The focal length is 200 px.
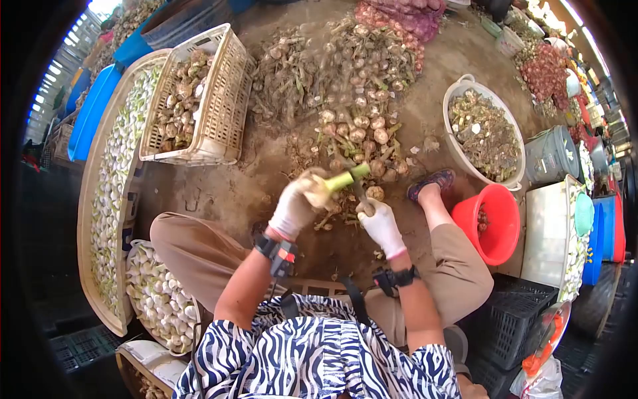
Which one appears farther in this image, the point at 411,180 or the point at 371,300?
the point at 411,180

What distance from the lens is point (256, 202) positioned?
76.0 cm

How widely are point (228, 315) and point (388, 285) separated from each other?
33.8 cm

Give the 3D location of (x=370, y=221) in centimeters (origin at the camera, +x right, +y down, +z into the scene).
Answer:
(8.6, 3.1, 42.1)

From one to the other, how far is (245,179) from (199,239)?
0.433 meters

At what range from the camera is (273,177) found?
2.520 feet

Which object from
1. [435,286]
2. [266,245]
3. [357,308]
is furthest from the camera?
[357,308]

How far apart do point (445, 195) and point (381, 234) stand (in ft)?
1.643

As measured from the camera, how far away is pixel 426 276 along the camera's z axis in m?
0.462

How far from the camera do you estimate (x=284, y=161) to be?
0.777 metres

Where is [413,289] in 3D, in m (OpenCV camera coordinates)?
(0.177, 0.174, 0.376)

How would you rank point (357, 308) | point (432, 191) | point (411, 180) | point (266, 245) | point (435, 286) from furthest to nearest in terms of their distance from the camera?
point (411, 180)
point (432, 191)
point (357, 308)
point (435, 286)
point (266, 245)

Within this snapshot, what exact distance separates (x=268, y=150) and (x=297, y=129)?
14.5 cm

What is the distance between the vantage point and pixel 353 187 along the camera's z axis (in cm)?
77.4

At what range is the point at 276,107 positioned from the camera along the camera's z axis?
28.49 inches

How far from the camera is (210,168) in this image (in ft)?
2.533

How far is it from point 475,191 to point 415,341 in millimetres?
778

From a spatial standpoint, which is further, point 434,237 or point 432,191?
point 432,191

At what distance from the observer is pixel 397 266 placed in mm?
393

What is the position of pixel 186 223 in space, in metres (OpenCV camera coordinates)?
(-0.330, 0.038, 0.386)

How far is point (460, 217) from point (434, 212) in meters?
0.145

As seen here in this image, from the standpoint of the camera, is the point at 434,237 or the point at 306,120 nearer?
the point at 434,237

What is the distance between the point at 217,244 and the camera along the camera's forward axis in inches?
17.62
